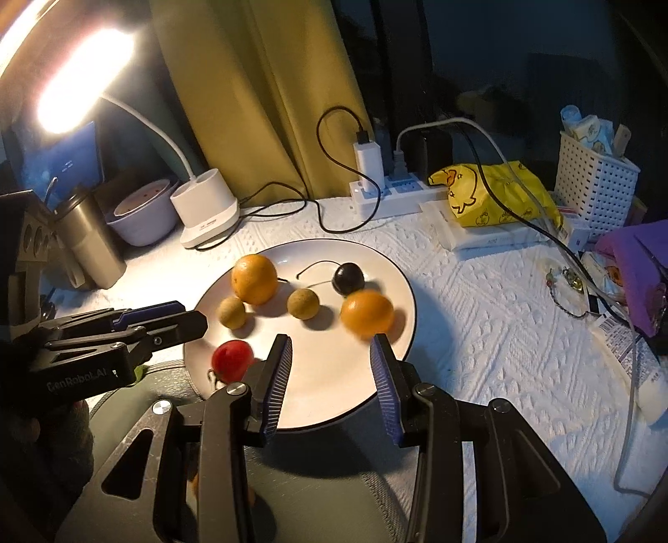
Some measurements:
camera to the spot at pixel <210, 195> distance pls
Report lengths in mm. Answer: 348
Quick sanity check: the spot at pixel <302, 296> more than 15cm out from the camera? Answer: Yes
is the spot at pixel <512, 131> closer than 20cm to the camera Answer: No
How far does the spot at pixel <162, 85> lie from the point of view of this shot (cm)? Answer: 25
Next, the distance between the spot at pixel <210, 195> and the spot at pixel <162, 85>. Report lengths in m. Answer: 0.21
